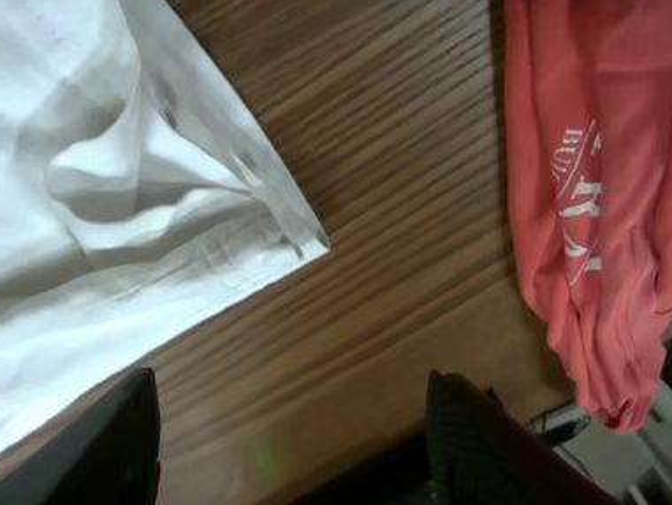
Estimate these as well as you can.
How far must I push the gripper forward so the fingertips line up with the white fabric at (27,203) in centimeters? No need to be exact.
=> About 9 centimeters
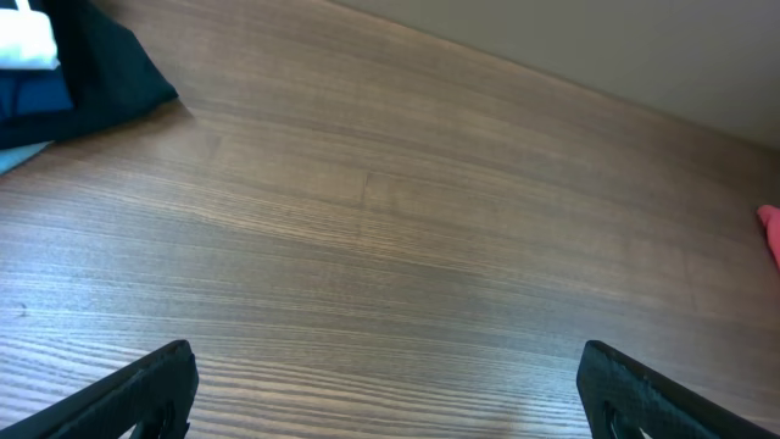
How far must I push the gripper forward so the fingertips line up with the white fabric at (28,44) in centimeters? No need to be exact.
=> About 25 centimeters
